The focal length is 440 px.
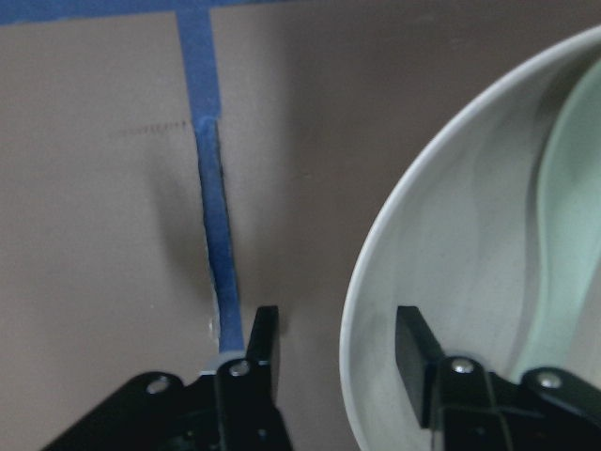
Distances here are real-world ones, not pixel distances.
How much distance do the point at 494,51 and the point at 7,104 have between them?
0.155 m

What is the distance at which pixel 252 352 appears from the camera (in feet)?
0.394

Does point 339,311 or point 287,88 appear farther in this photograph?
point 339,311

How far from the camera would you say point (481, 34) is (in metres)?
0.139

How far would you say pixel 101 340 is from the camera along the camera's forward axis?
0.539 feet

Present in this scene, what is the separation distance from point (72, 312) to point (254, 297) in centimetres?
6.6

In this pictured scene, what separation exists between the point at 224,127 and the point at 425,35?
0.070 meters

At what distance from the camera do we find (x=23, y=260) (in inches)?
5.99

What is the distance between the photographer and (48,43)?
13.1 centimetres

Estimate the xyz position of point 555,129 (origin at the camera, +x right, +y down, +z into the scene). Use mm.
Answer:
(77, -30, 137)

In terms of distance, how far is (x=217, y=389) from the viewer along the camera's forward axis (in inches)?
4.01

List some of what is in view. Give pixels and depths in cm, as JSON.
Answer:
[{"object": "plate", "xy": [451, 255], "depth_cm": 15.0}]

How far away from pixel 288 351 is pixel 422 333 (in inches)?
2.41

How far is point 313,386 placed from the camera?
17.8 centimetres

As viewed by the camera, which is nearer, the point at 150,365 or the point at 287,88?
the point at 287,88

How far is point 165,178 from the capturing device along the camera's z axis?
0.147 meters

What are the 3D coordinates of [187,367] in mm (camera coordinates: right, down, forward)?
(-47, 56, 171)
